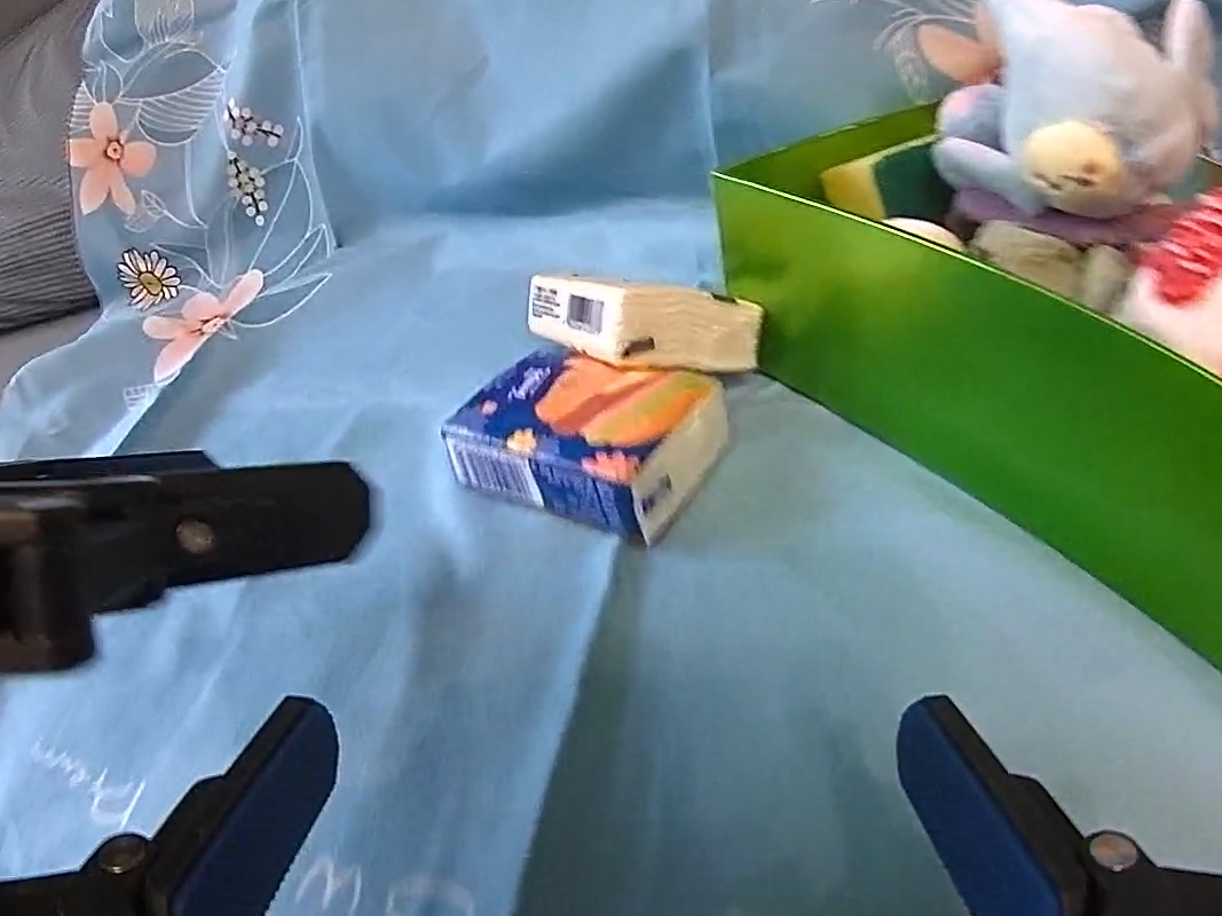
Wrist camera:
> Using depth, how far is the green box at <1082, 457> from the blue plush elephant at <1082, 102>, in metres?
0.100 m
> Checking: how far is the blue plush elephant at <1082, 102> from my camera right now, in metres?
0.139 m
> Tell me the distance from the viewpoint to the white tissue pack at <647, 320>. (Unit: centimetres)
19.9 cm
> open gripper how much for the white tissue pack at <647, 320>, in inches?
1.0 in
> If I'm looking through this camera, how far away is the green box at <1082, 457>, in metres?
0.144 m
